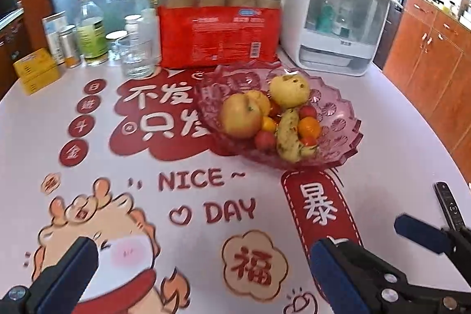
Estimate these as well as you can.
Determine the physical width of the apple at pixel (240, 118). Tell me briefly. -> Width-wise, the apple at pixel (240, 118) comes in at 0.063 metres.
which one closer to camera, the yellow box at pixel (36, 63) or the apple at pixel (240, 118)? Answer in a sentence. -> The nearer to the camera, of the yellow box at pixel (36, 63) and the apple at pixel (240, 118), is the apple.
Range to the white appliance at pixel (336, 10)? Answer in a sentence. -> The picture puts the white appliance at pixel (336, 10) at a depth of 0.455 metres.
